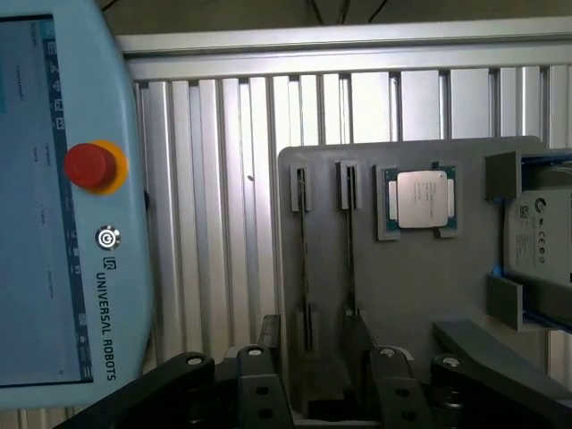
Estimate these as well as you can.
Do you know how wide the processor chip is?
a) 40 mm
b) 22 mm
Answer: a) 40 mm
Find the depth of the processor chip.
a) 173 mm
b) 115 mm
c) 262 mm
Answer: c) 262 mm
Based on this photo, what's the distance between the blue teach pendant at (53,196) and the processor chip at (421,197)?
a) 268 mm
b) 151 mm
Answer: a) 268 mm
distance from camera to the grey parts tray?
a) 279 mm
b) 196 mm
c) 397 mm
Answer: a) 279 mm
Range to the hard drive?
a) 231 mm
b) 112 mm
Answer: a) 231 mm
